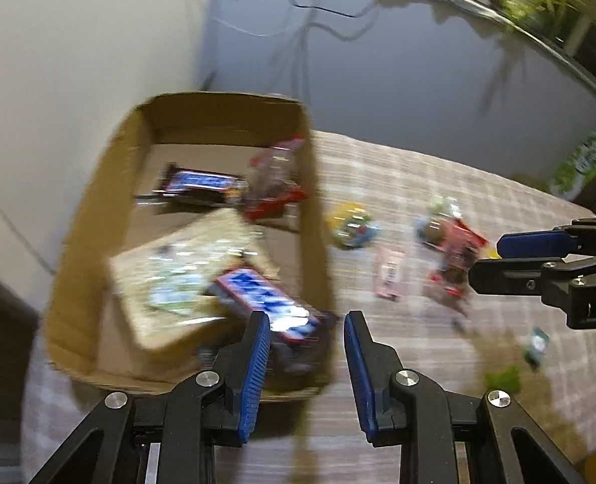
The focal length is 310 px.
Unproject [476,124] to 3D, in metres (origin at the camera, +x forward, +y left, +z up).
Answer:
(0.701, -0.487, 0.324)

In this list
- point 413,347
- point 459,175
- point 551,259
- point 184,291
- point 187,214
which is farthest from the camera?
point 459,175

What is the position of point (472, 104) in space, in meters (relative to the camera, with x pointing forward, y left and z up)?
(0.653, -0.450, 0.358)

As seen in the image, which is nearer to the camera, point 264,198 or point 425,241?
point 264,198

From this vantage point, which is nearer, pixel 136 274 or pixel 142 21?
pixel 136 274

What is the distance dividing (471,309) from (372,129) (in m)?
0.628

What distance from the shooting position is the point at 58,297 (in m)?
0.142

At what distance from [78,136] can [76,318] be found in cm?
17.1

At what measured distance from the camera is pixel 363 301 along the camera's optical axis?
9.33 inches

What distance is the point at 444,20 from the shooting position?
1.602 feet

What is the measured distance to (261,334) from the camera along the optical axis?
102mm

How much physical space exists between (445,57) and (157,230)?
69.7 centimetres

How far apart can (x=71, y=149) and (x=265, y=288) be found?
0.223m

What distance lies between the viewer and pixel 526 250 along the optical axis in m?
0.167

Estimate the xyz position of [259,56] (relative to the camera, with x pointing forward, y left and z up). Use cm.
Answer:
(61.3, 9.0, 42.2)

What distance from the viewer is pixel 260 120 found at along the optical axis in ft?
0.942

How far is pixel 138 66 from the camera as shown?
297 millimetres

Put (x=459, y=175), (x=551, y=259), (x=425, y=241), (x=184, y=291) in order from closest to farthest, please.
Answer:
(x=551, y=259) → (x=184, y=291) → (x=425, y=241) → (x=459, y=175)

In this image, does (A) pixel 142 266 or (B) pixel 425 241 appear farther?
(B) pixel 425 241

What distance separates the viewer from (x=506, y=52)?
1.674ft

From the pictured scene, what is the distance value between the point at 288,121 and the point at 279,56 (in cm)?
44.8

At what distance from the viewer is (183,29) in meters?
0.385

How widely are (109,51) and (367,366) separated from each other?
1.123ft
